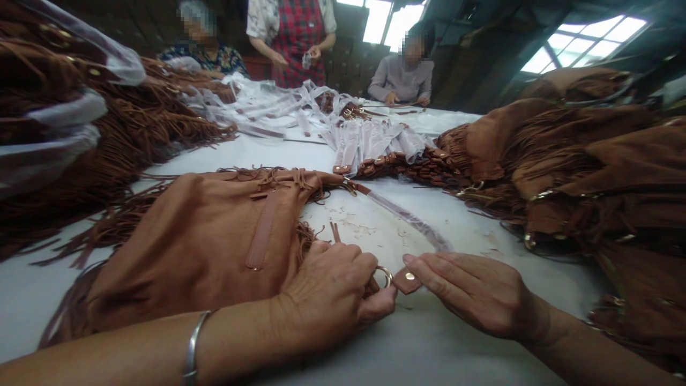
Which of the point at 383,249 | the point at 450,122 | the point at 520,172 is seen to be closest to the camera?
the point at 383,249

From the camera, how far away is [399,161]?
43.3cm

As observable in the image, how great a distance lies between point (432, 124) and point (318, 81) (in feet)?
3.40

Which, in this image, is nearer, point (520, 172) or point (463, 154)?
point (520, 172)

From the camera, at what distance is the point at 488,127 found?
0.41m

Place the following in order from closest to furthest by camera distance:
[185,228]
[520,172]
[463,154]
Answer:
[185,228] → [520,172] → [463,154]

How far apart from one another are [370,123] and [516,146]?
1.321 feet

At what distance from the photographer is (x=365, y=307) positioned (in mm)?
149

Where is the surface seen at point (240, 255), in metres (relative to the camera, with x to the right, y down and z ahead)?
(-0.113, 0.098, 0.203)

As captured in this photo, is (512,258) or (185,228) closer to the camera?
(185,228)

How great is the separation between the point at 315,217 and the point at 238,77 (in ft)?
3.67

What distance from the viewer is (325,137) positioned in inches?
24.09

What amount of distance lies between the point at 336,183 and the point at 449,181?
0.30m

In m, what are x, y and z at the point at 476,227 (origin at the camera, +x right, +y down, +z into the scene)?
(0.295, 0.095, 0.354)

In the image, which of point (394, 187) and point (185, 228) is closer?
point (185, 228)

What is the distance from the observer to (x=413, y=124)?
2.872 feet

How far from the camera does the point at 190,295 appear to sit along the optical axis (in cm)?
17.4

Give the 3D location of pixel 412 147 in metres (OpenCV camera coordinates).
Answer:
(0.174, -0.138, 0.381)

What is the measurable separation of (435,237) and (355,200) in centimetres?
18.0

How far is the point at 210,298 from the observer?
6.85 inches

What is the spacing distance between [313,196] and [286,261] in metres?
0.17

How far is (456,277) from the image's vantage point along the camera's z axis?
0.15 metres

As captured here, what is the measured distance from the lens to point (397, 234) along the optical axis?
30.9 centimetres
